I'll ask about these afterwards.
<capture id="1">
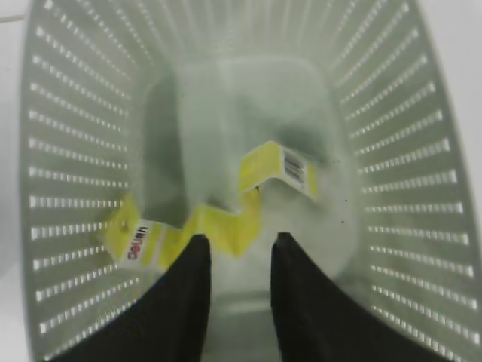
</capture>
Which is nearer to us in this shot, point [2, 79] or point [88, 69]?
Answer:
point [88, 69]
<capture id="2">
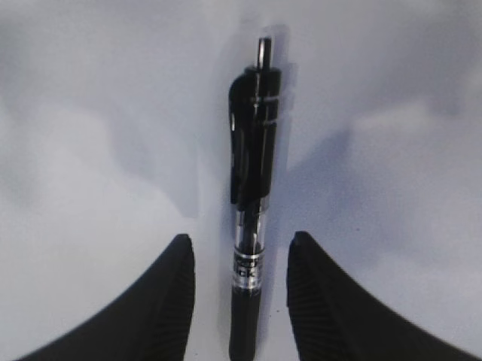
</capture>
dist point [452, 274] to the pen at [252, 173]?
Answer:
~93 mm
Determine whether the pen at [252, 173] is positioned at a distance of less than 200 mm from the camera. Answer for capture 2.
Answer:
yes
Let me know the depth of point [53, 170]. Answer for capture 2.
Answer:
~137 mm
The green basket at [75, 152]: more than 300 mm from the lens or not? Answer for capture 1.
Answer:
no
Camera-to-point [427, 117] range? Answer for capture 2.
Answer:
~124 mm
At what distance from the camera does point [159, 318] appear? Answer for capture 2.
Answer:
~73 mm
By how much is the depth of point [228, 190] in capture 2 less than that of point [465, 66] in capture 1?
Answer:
84 mm
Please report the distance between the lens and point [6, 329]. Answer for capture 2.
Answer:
~170 mm
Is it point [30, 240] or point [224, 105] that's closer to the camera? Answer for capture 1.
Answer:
point [30, 240]
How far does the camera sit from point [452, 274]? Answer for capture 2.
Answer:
~148 mm
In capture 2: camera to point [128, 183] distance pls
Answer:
~138 mm
